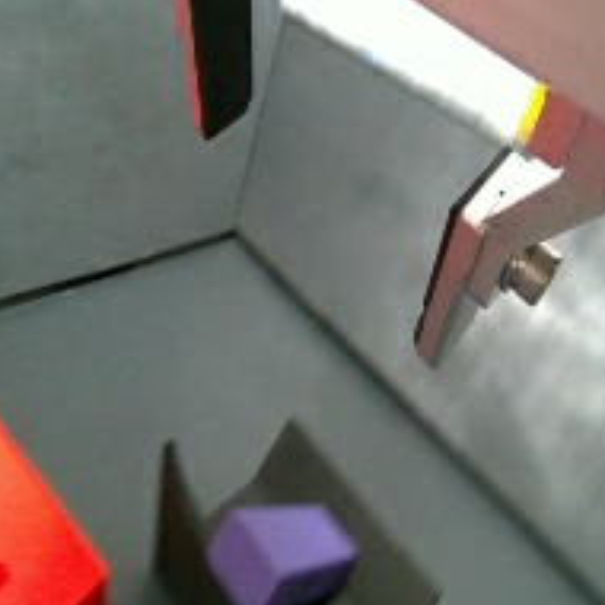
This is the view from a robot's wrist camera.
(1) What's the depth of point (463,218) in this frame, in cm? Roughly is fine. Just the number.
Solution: 10
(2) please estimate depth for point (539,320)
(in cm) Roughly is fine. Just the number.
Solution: 40
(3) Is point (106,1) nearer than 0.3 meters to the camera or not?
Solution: Nope.
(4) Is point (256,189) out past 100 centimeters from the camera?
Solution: Nope.
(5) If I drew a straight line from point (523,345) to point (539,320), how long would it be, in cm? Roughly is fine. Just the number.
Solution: 2
